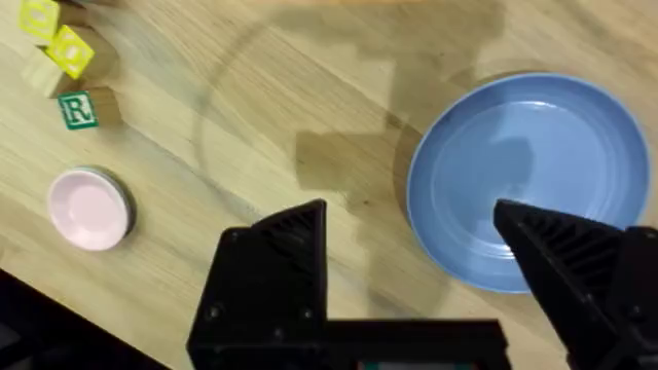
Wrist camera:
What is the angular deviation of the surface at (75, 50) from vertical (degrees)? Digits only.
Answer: 86
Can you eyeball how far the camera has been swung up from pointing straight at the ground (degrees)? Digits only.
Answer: 17
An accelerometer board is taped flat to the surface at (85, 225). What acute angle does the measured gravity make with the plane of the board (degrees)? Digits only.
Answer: 85
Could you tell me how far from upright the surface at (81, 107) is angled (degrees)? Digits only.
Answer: 85
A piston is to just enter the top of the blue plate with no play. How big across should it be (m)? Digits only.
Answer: 0.17
